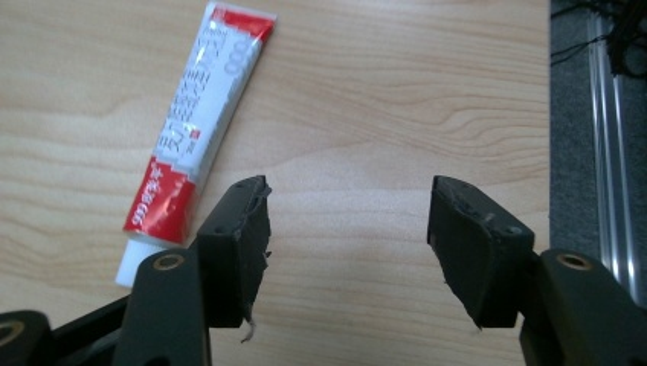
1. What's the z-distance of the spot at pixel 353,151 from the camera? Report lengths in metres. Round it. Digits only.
0.15
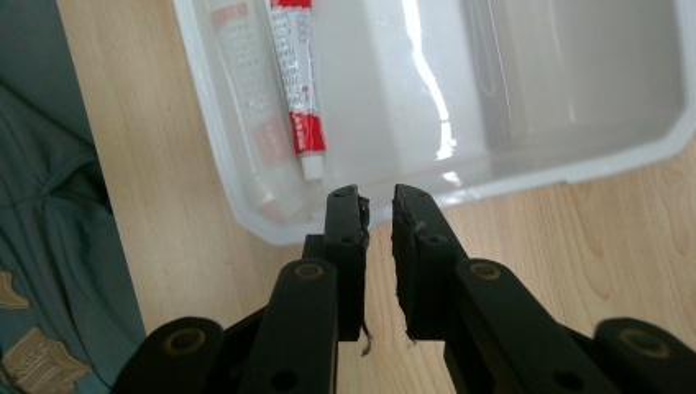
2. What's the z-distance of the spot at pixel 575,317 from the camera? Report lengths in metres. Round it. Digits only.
0.26
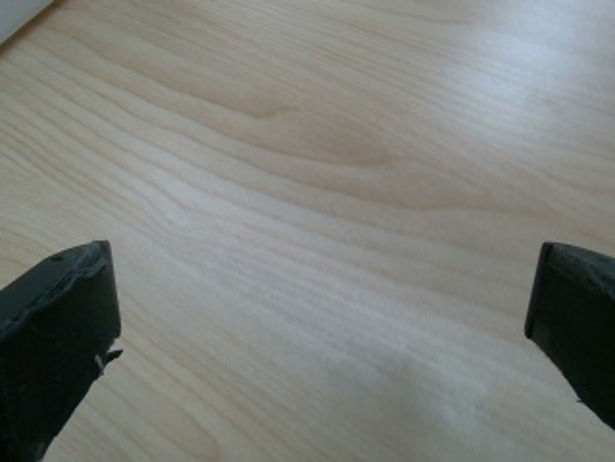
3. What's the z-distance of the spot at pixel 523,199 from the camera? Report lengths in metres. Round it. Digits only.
0.17
